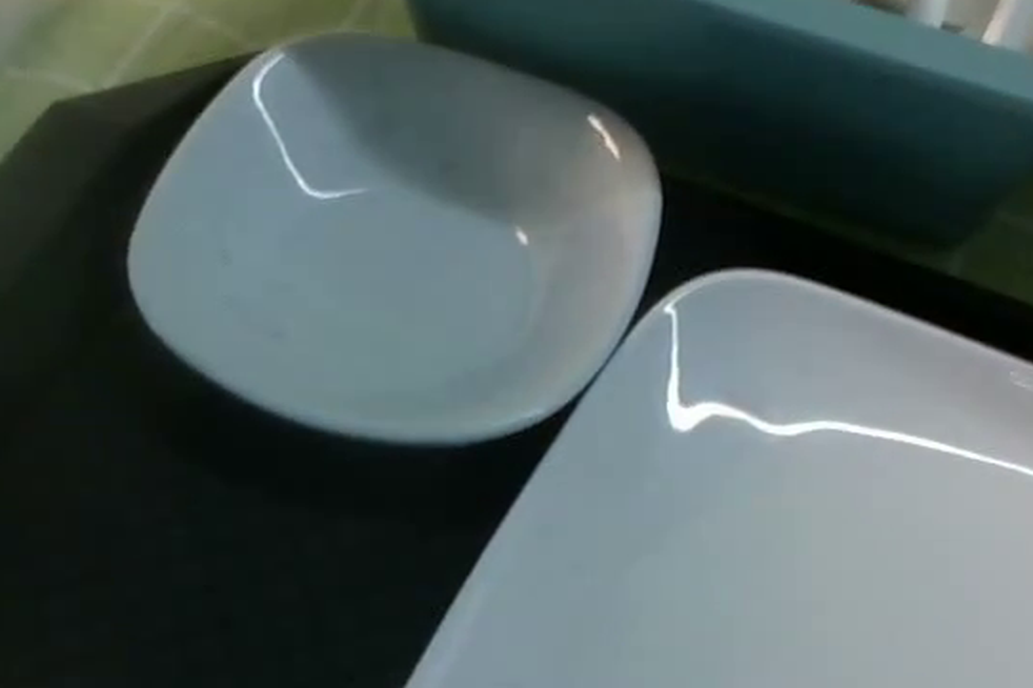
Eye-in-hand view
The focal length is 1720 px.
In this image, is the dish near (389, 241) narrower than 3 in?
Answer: Nope.
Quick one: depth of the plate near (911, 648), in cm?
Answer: Approximately 40.3 cm.
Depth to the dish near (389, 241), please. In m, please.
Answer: Approximately 0.472 m.
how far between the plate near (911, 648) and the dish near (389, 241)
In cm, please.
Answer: Approximately 17.7 cm.
